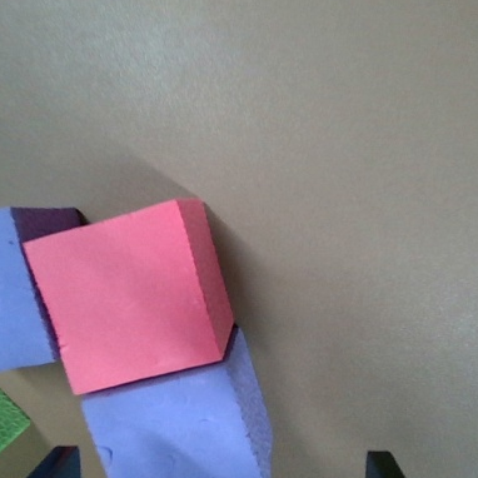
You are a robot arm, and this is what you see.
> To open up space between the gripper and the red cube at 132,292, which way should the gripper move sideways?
right
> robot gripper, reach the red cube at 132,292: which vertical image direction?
up
